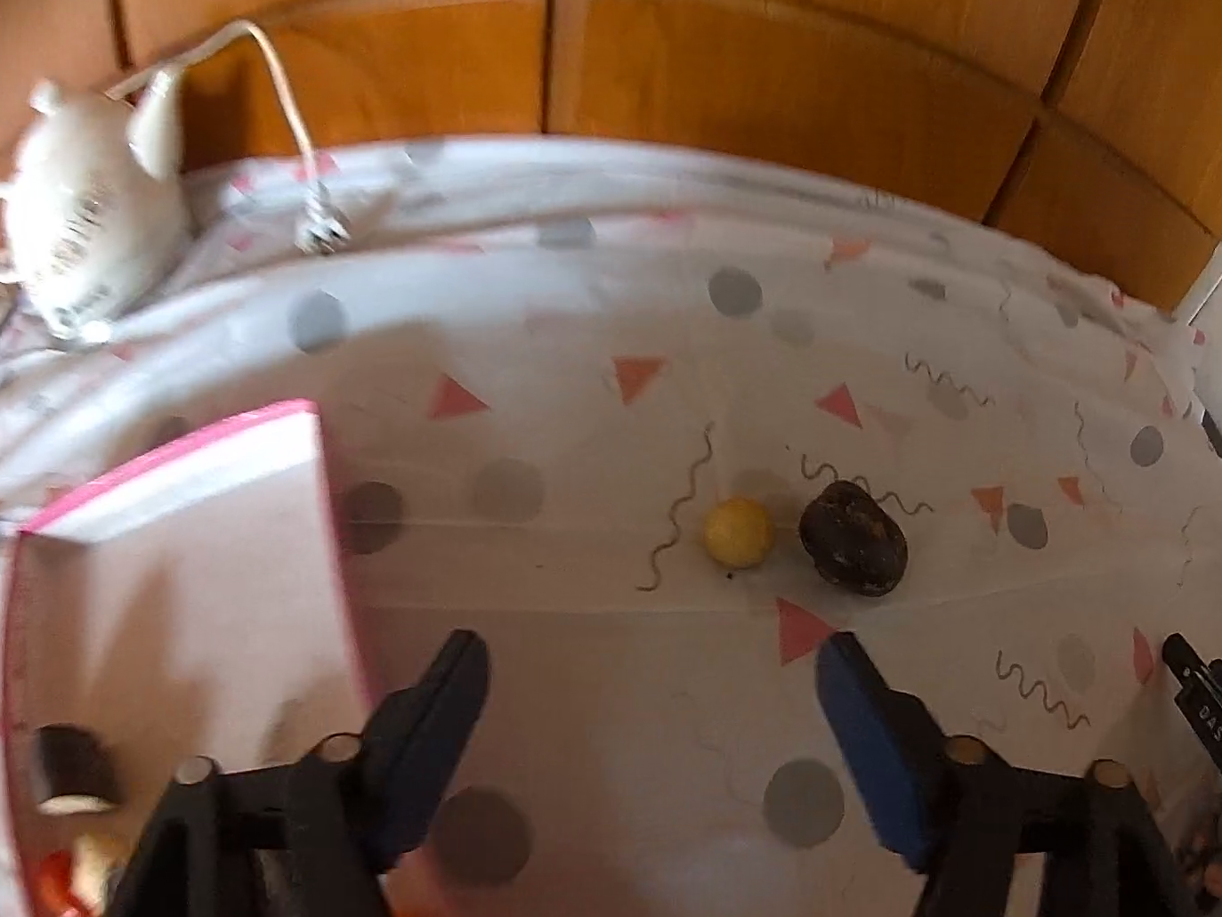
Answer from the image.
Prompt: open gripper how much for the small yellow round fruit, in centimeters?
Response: 2.6 centimeters.

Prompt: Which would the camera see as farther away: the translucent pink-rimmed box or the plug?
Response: The plug.

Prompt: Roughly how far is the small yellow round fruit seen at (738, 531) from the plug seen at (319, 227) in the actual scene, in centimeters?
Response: 28.4 centimeters.

